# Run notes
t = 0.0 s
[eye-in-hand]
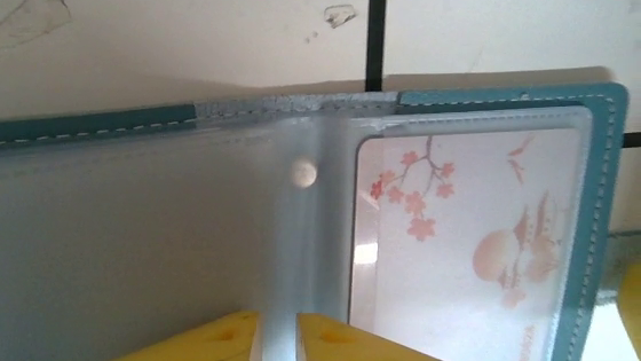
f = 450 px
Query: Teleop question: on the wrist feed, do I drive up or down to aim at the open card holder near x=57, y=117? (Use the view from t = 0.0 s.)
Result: up
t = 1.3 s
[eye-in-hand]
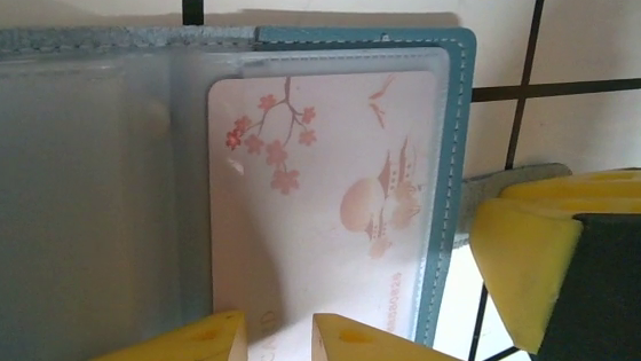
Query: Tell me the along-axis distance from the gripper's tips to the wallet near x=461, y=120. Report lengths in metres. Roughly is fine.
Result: 0.04
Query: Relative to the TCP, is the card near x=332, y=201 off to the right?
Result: Yes.
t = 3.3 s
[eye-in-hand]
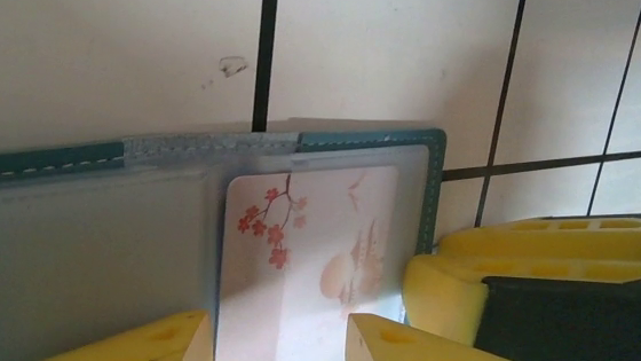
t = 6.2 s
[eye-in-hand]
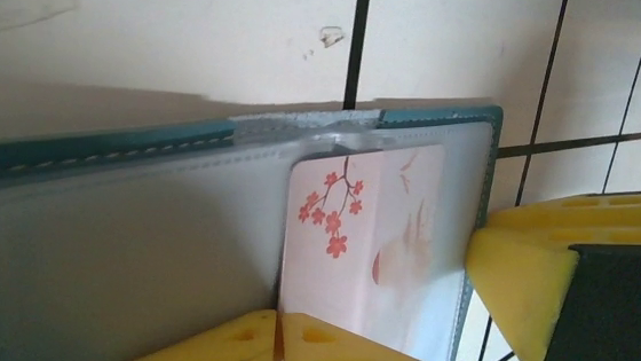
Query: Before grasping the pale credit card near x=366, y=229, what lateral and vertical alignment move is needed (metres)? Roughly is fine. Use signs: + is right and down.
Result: [0.02, -0.01]
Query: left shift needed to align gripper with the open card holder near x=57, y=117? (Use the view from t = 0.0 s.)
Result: Yes.
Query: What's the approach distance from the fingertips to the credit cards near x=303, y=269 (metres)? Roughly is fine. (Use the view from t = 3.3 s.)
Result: 0.03
